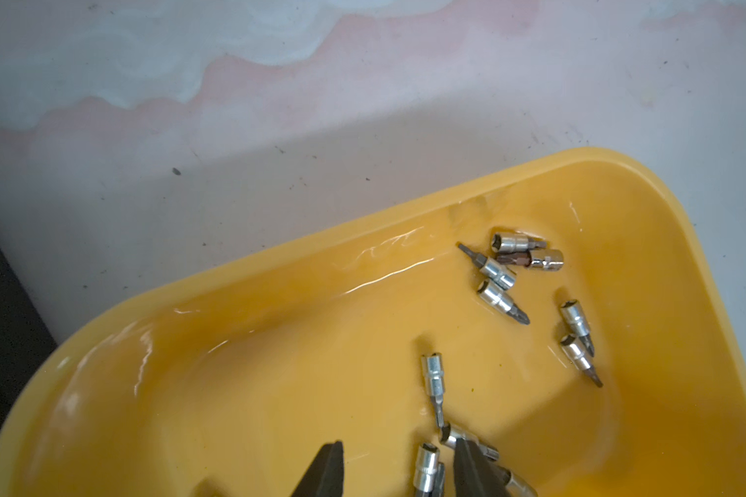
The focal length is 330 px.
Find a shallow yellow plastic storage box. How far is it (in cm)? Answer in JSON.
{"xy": [193, 397], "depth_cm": 14.1}
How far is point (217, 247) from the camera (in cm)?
15.4
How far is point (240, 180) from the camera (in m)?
0.161
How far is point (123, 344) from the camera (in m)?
0.092
